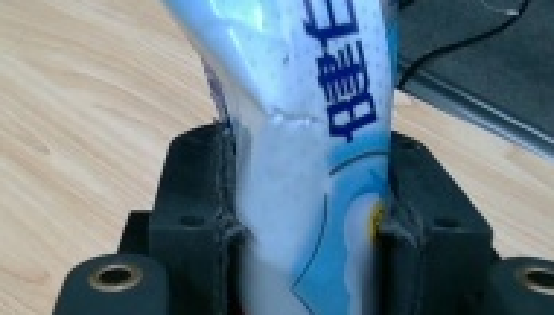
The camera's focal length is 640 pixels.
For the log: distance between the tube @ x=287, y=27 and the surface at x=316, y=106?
0.010 m
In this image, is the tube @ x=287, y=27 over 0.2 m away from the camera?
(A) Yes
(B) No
B
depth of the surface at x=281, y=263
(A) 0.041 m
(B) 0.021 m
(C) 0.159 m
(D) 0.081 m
D
